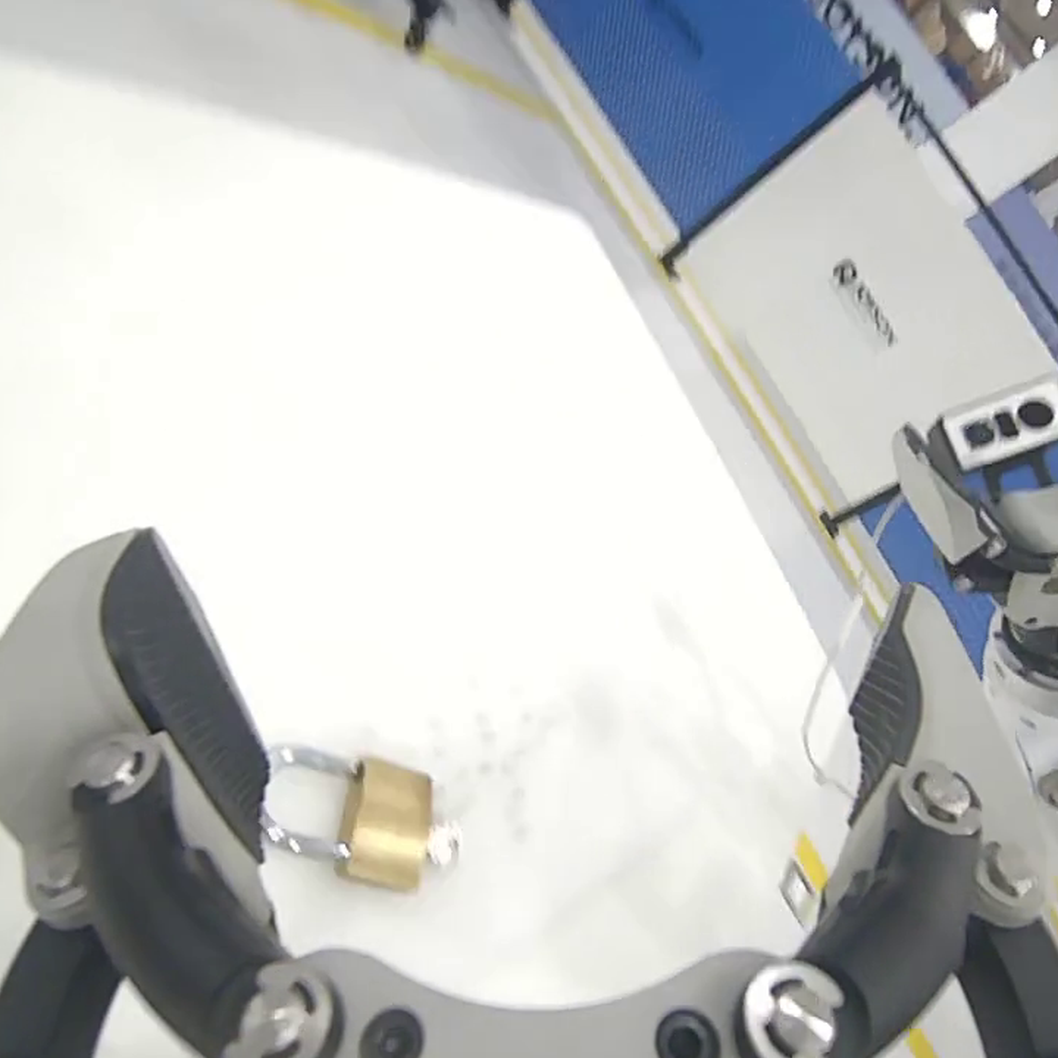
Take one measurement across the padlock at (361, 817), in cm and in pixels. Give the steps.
Real size ≈ 4.4 cm
Endpoints: (352, 879), (371, 757)
Size in the image = √((371 - 352)² + (879 - 757)²) = 123 px
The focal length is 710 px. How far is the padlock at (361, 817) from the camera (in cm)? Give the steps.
Distance = focal length · real size / size in the image = 710 · 4.4 / 123 = 25.4 cm
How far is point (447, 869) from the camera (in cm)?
29.4
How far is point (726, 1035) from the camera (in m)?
0.060
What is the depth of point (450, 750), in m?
0.321
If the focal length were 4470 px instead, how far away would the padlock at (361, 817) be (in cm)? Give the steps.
Distance = focal length · real size / size in the image = 4470 · 4.4 / 123 = 159.9 cm
